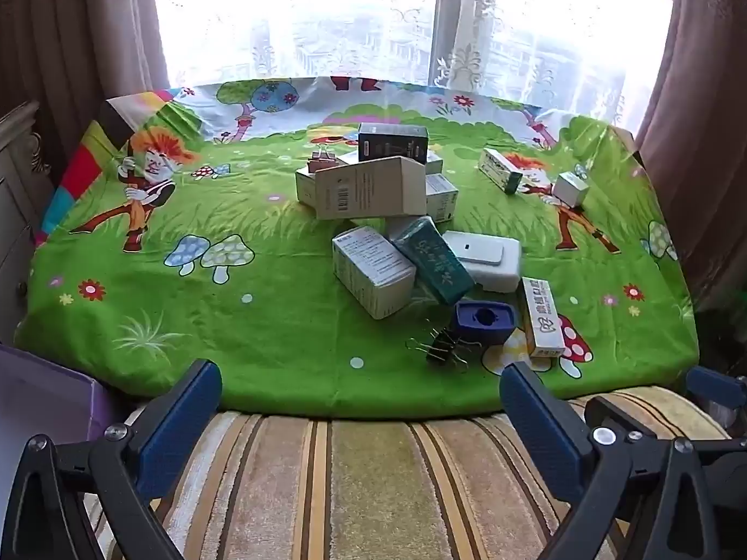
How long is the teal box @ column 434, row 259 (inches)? about 2.9 inches
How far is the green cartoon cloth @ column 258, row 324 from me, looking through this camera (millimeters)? about 265 millimeters
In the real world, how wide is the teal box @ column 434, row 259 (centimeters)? about 3.3 centimeters
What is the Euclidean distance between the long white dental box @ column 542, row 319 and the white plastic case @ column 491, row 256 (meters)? about 0.076 meters
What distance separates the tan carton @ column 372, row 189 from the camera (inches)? about 11.4 inches
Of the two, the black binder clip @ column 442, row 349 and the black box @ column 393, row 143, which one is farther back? the black box
